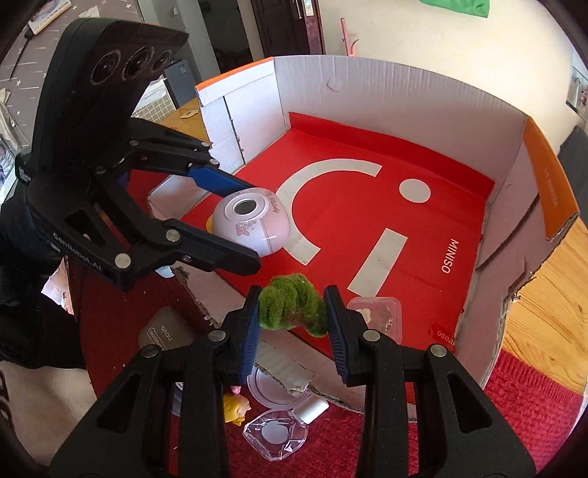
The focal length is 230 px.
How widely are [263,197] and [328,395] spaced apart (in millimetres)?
111

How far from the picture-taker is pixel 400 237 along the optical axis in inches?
6.59

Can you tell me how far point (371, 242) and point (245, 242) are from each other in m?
0.100

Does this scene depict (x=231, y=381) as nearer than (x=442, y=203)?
Yes

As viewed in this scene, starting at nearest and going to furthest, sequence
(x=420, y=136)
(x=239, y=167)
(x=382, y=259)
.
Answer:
(x=382, y=259)
(x=420, y=136)
(x=239, y=167)

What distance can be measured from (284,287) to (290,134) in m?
0.230

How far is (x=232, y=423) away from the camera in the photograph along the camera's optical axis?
0.102 m

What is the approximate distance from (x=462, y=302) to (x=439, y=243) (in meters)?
0.052

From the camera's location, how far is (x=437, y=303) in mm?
128

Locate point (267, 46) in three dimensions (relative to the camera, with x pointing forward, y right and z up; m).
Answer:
(1.054, -0.155, 1.179)

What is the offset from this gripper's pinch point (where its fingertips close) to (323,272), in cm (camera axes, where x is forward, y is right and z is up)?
(3.2, 2.2, 0.9)

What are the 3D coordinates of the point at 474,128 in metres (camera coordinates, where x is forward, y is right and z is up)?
(0.133, 0.158, 0.092)

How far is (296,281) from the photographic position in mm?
113

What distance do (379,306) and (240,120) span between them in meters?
0.225

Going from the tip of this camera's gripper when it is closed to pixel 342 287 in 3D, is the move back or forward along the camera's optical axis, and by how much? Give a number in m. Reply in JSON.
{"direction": "forward", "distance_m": 0.022}

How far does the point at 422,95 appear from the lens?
0.497 ft

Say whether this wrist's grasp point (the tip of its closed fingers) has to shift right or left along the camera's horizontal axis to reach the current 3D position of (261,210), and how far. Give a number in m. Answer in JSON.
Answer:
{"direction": "left", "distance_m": 0.019}

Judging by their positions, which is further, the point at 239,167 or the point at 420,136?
the point at 239,167

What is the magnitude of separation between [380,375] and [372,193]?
17.2 centimetres

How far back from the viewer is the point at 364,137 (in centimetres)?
22.4

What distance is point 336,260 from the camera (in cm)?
16.6

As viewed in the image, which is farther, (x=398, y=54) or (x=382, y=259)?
(x=398, y=54)

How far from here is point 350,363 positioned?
0.068 m

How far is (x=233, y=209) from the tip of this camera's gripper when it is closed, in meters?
0.063

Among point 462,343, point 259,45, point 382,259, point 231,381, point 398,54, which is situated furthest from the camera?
point 259,45

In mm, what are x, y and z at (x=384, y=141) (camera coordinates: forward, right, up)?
(210, 97, 98)

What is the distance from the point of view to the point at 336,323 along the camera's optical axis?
8.7 centimetres
